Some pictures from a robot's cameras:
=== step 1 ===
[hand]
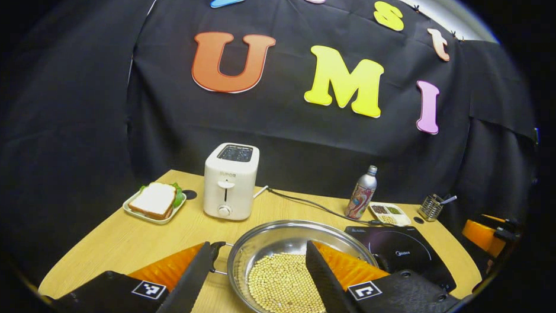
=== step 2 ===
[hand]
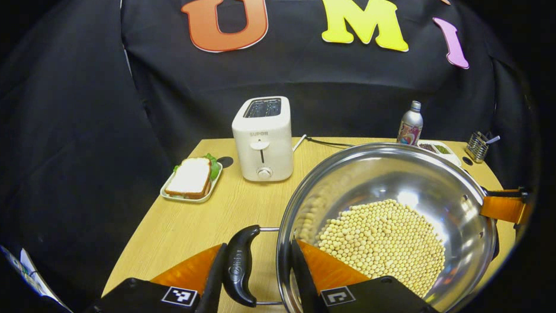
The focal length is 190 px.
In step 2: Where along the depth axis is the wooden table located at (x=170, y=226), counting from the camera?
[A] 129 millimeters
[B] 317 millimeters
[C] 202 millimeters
B
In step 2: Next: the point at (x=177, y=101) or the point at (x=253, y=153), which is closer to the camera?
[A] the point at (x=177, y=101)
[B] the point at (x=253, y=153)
B
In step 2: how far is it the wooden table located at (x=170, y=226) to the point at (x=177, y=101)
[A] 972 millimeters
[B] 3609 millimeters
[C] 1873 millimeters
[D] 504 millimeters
D
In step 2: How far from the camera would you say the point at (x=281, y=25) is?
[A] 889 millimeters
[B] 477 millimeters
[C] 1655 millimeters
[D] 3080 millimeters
B
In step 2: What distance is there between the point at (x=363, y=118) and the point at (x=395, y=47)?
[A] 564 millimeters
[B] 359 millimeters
B
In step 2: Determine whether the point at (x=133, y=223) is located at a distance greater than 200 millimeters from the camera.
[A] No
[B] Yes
B
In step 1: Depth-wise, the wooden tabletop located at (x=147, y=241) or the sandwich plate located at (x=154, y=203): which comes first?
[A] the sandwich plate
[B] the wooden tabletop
B
